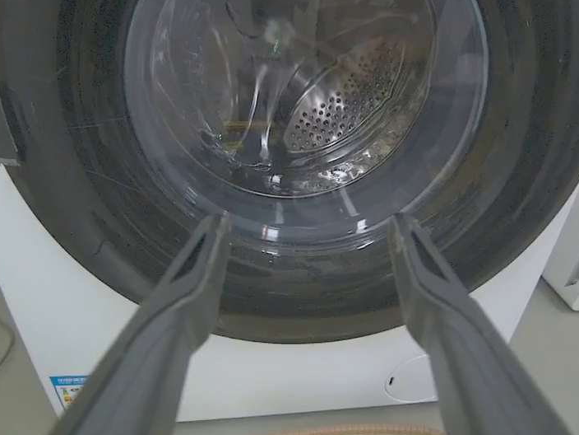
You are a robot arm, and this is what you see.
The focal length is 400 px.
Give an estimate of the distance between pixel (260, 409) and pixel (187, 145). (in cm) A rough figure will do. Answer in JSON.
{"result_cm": 39}

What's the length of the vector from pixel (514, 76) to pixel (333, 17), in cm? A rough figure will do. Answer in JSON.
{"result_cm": 16}

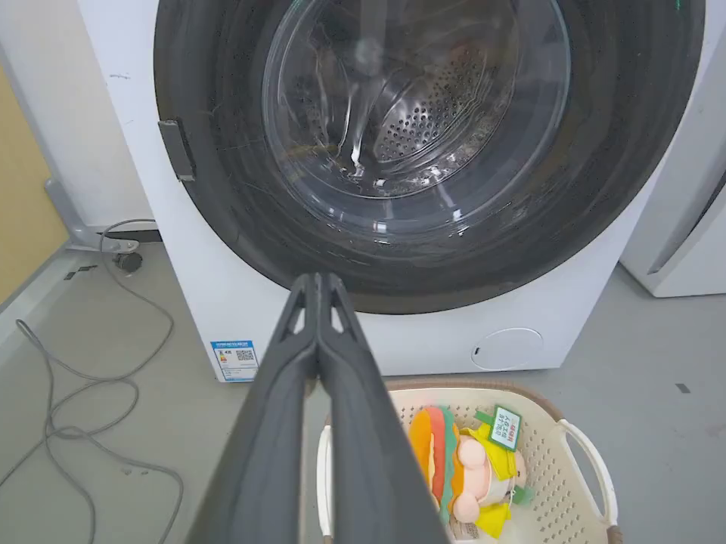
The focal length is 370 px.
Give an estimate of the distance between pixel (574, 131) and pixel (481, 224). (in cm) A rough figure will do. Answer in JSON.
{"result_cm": 13}

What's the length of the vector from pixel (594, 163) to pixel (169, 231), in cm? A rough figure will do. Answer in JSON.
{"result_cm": 49}

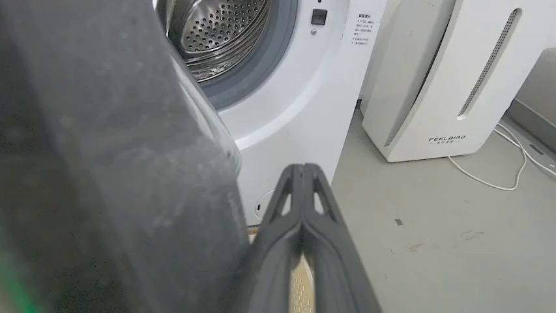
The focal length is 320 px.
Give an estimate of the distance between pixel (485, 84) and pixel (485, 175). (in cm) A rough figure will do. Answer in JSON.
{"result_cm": 34}

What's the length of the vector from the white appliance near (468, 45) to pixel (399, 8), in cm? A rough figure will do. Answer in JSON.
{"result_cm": 22}

